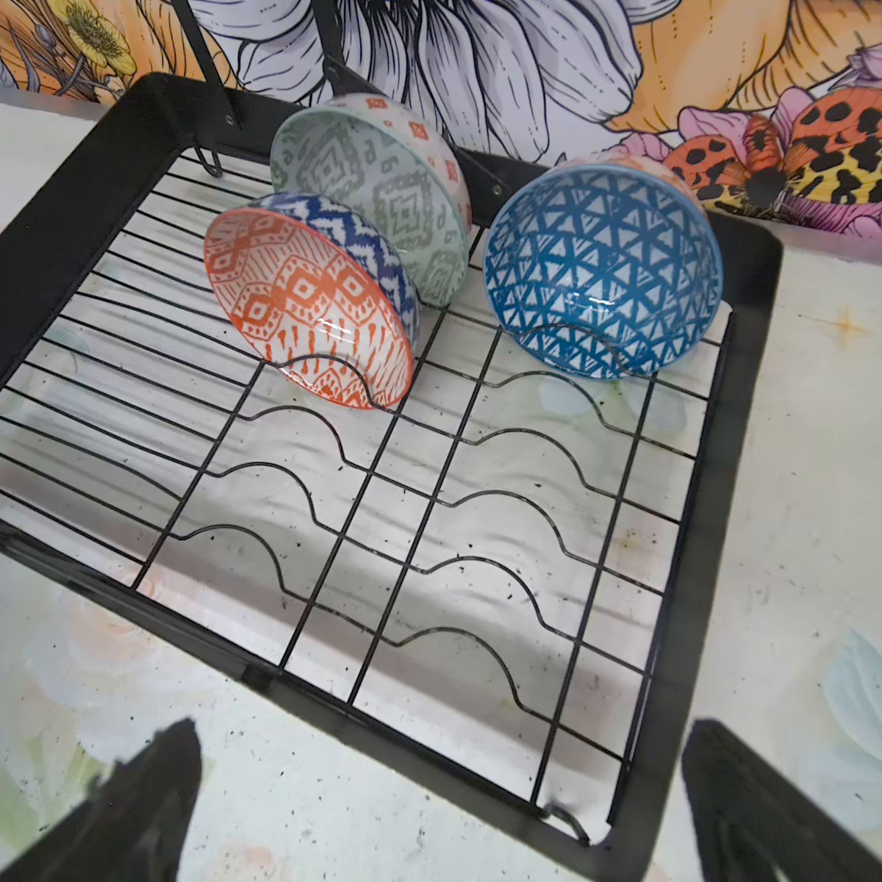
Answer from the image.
To put the orange-white bowl at 309,305 where the blue lattice bowl at 600,268 is, should it go right or left in the photo? Return JSON. -> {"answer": "right"}
Is the gripper's fingertip position past the orange-white bowl at 309,305 after moving 50 centimetres forward? Return JSON. -> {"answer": true}
Moving the grey-green bowl at 378,176 toward the blue lattice bowl at 600,268: is that a move to the left or to the right in this view? Return JSON. -> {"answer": "right"}
Avoiding the blue lattice bowl at 600,268: gripper up or down in frame? Return JSON. -> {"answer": "down"}
